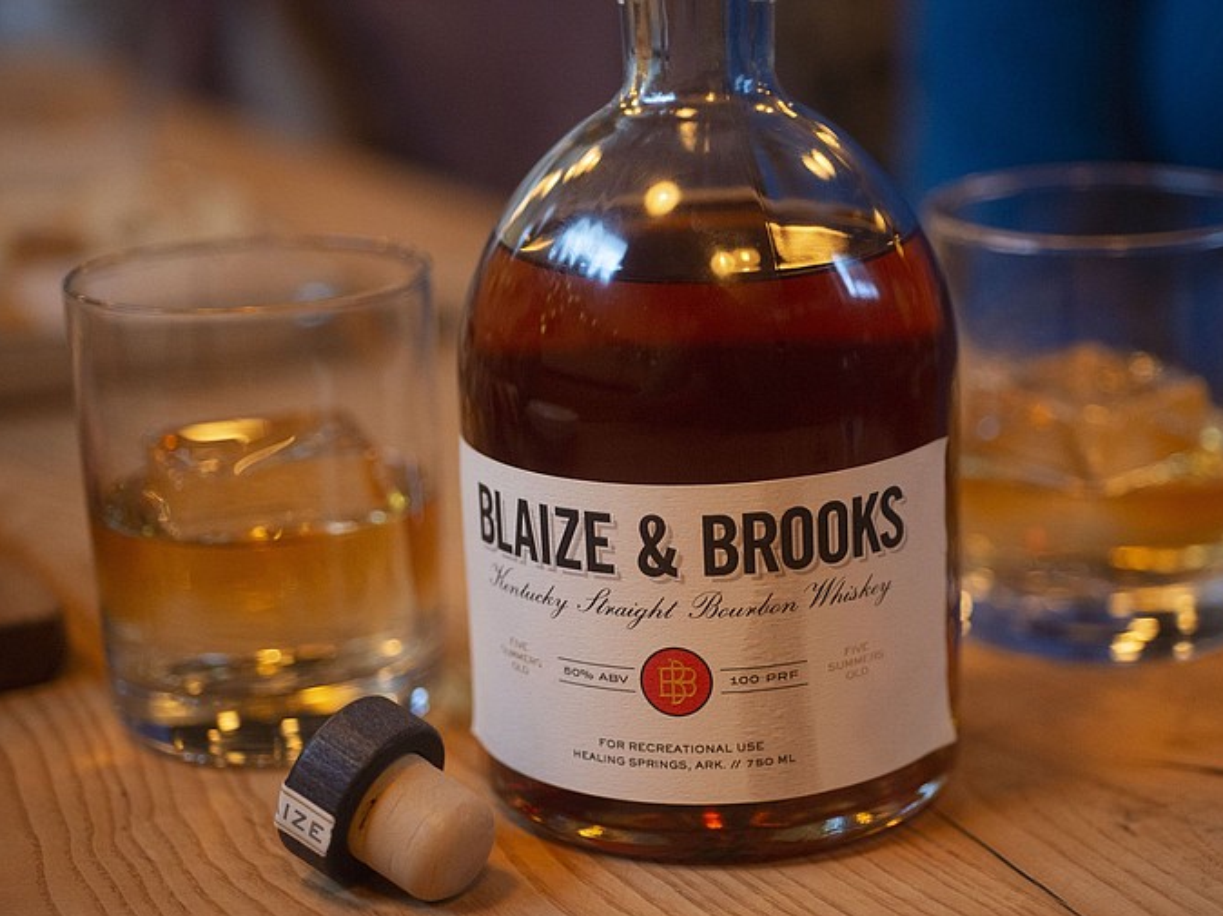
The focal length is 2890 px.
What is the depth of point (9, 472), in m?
0.802
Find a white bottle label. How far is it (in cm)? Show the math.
Pixel: (708, 630)
Endpoints: (472, 630), (944, 626)
Size in the image = sqrt((944 - 472)^2 + (630 - 626)^2) = 472 px
True size: about 8.9 cm
Depth = focal length * true size / size in the image = 2890 * 8.9 / 472 = 54.5 cm
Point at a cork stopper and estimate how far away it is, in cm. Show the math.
Pixel: (383, 804)
Endpoints: (303, 751), (481, 869)
Size in the image = sqrt((481 - 303)^2 + (869 - 751)^2) = 214 px
True size: about 4.0 cm
Depth = focal length * true size / size in the image = 2890 * 4.0 / 214 = 54.0 cm
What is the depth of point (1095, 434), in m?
0.653
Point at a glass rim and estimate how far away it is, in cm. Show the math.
Pixel: (249, 247)
Endpoints: (60, 283), (430, 262)
Size in the image = sqrt((430 - 60)^2 + (283 - 262)^2) = 371 px
True size: about 8.1 cm
Depth = focal length * true size / size in the image = 2890 * 8.1 / 371 = 63.1 cm
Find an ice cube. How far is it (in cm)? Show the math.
Pixel: (265, 477)
Endpoints: (146, 483), (389, 474)
Size in the image = sqrt((389 - 146)^2 + (483 - 474)^2) = 243 px
True size: about 5.1 cm
Depth = focal length * true size / size in the image = 2890 * 5.1 / 243 = 60.7 cm
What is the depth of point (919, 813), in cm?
57.4
